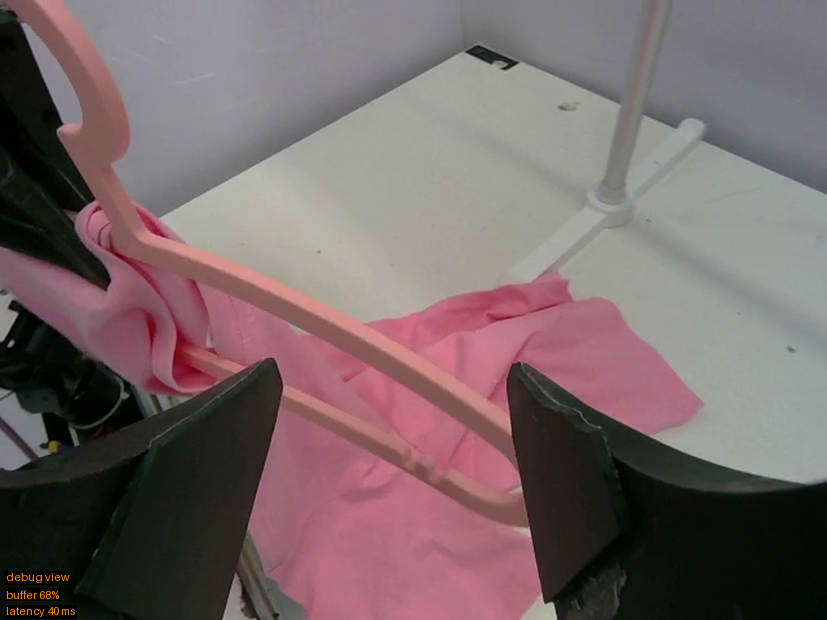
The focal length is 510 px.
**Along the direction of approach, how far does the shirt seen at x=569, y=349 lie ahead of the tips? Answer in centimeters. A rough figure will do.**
Roughly 21 cm.

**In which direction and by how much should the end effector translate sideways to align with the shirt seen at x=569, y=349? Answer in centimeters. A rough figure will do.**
Around 16 cm to the right.

